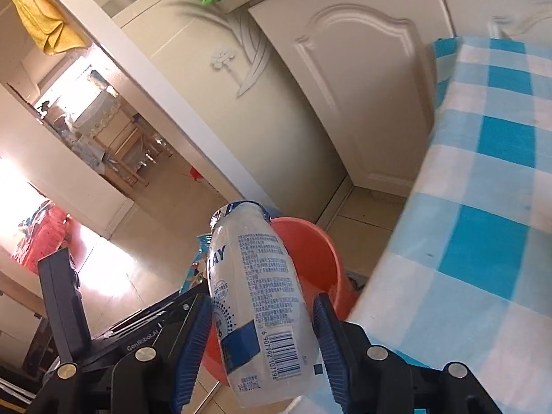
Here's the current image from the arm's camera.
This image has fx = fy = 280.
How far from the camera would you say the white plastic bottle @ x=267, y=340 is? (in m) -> 0.095
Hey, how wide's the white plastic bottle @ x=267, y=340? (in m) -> 0.038
